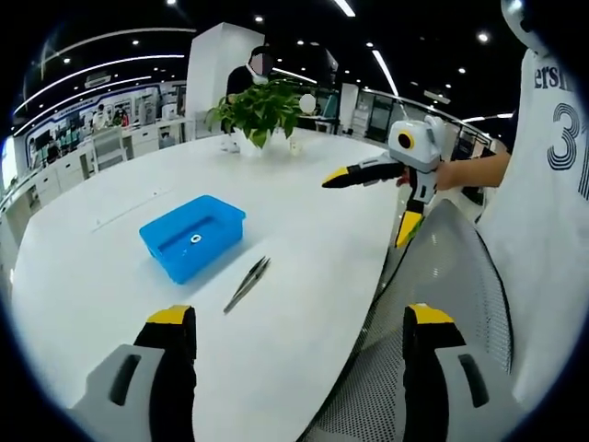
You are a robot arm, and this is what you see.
[request] In this picture, how far from the camera is the point at (264,232)? (in cm)
[reply] 38.1
[request] is the point at (426,90) more distant from the lens than the point at (380,308)
Answer yes or no.
[reply] yes
[request] How far from the point at (380,308) is the point at (322,313)? (in cm)
[reply] 10.4
[request] 9 centimeters — is the point at (339,385) closer than that to the camera? Answer yes or no.
[reply] no
[request] distance camera the point at (133,235)
(in cm)
[reply] 30.4
[request] how far away is the point at (160,172) from the camera in this shot
(in cm)
[reply] 58.1
[request] distance from camera to the point at (322,313)? (in cm)
[reply] 24.6
